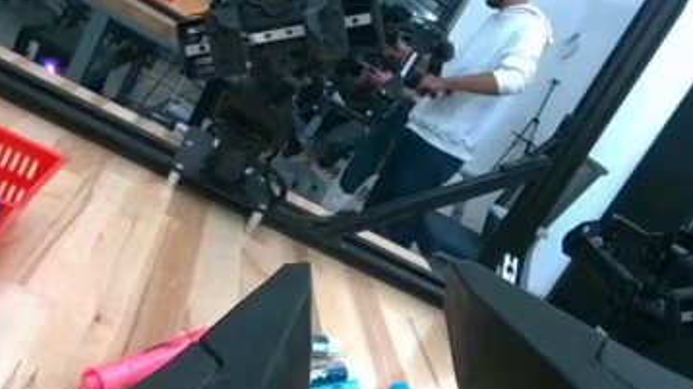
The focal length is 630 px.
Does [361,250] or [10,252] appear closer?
[10,252]

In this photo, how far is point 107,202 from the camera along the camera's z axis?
0.59 m

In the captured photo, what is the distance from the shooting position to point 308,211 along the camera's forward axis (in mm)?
805

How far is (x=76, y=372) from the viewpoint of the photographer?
36.8 centimetres

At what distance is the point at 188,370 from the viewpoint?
67 mm

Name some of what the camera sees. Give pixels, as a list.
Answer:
- person (481, 60)

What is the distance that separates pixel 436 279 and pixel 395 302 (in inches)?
4.47

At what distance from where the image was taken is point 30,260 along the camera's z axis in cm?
44.0

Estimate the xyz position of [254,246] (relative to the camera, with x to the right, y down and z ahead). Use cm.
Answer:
(-10.1, 5.7, 68.5)

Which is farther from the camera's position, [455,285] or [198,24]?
[198,24]

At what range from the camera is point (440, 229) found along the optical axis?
97.48 inches

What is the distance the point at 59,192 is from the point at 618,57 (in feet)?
2.09

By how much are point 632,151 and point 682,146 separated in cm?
73.8

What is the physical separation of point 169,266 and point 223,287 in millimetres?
52

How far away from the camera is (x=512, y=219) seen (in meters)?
0.81

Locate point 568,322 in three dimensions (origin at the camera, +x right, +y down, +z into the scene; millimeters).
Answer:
(29, 17, 82)

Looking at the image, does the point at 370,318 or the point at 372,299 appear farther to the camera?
the point at 372,299

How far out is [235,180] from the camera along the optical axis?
0.74m
